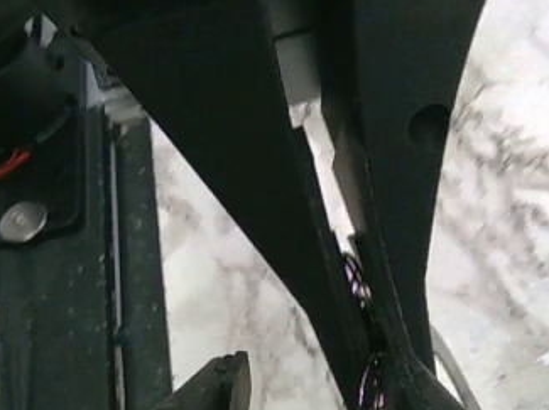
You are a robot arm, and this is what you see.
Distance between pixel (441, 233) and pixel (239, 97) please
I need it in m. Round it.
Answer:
0.27m
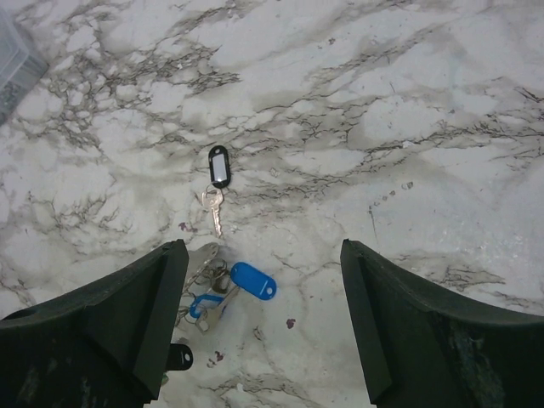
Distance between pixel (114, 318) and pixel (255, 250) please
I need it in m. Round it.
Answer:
0.24m
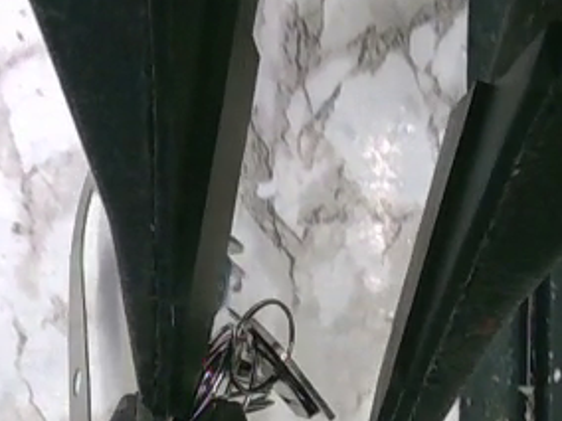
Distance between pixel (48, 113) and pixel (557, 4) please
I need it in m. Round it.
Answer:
0.24m
